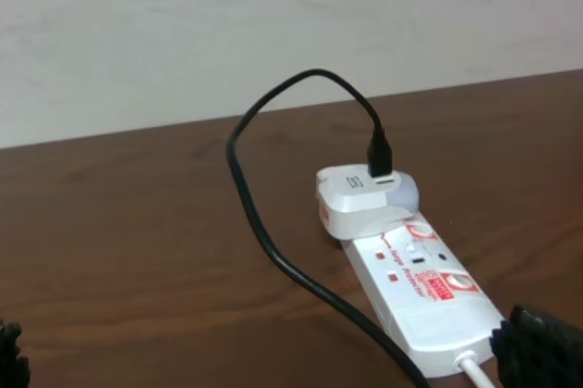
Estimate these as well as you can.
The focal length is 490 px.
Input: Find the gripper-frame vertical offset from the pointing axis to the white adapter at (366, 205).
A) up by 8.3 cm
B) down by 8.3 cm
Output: B
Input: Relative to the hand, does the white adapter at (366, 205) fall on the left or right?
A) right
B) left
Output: A
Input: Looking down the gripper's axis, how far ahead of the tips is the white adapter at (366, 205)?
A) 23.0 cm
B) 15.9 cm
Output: A
